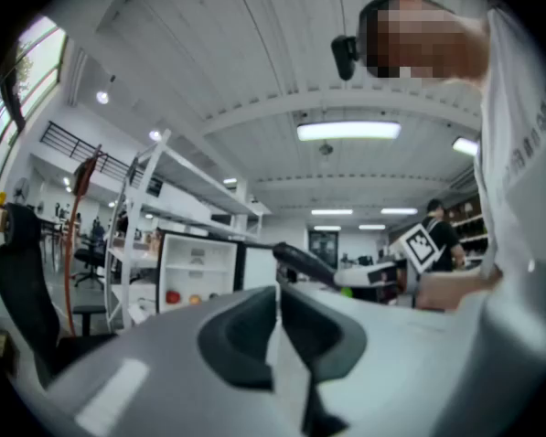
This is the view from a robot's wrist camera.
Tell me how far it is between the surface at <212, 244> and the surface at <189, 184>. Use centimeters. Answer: about 97.0 cm
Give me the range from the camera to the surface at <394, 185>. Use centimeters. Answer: about 254.0 cm
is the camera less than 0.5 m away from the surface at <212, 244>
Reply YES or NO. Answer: NO
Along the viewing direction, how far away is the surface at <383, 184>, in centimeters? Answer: about 260.1 cm
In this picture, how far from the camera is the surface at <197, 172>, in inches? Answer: about 45.0 in
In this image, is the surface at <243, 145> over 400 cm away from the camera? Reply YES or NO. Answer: NO
